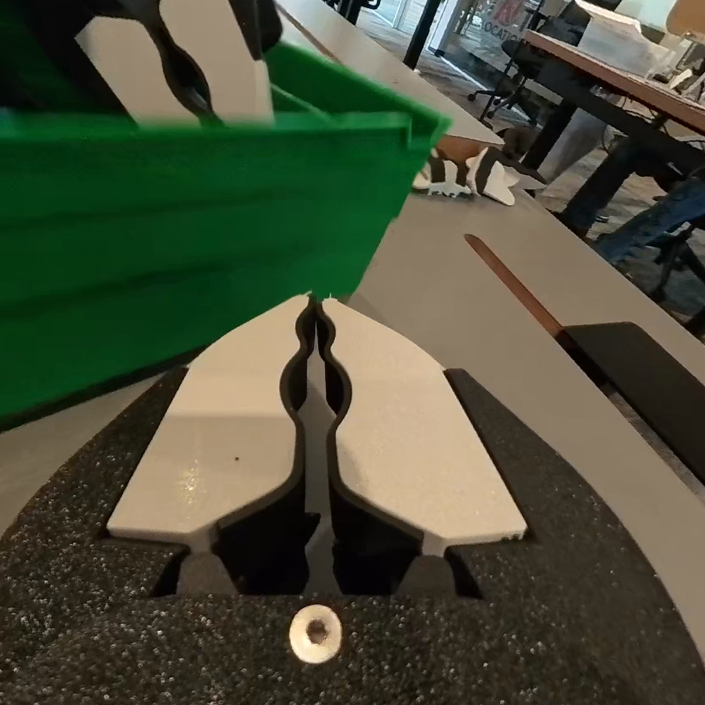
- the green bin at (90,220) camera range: 10.2 cm
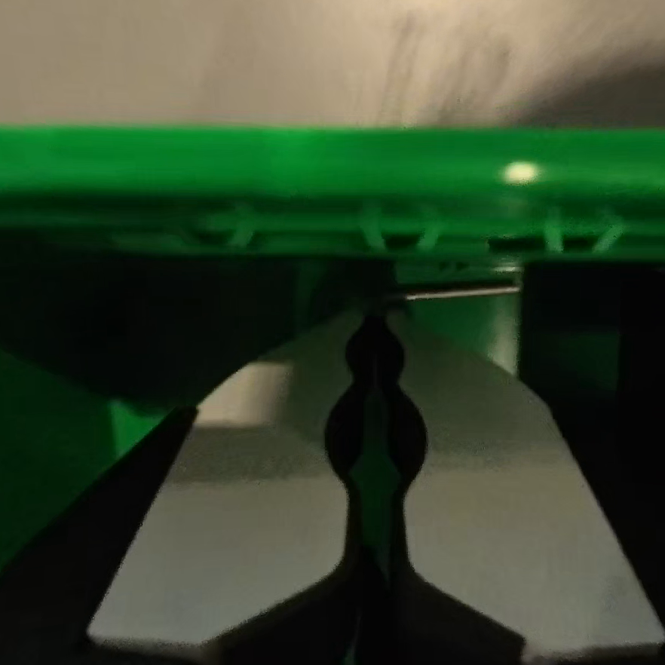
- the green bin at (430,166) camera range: 5.2 cm
